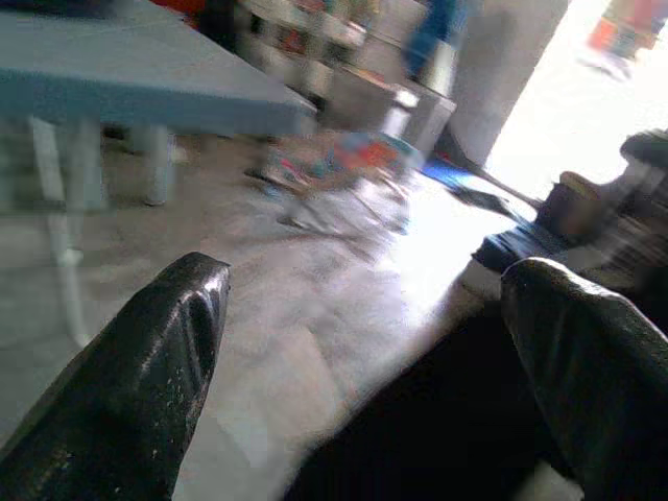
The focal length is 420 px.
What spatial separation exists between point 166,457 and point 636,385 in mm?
73

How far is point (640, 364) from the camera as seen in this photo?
64mm

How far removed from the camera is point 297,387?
1.06 metres

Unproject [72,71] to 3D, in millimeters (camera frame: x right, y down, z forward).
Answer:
(-217, -144, 350)

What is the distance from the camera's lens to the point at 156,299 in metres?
0.08

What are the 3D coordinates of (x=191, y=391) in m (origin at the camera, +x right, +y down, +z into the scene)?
(-0.025, 0.026, 0.075)

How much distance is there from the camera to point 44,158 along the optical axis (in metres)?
0.82

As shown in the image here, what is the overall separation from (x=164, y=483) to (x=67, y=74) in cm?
37.8

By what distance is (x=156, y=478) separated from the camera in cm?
6.4

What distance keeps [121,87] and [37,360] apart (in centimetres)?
78.8

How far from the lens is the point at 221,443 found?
89.1cm

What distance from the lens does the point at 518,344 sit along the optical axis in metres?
0.10

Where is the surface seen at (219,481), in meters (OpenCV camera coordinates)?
(-0.228, 0.466, 0.836)

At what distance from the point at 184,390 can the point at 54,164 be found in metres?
0.94

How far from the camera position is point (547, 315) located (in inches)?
3.29

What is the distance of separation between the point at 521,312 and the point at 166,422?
0.245 ft

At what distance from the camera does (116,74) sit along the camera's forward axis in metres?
0.38
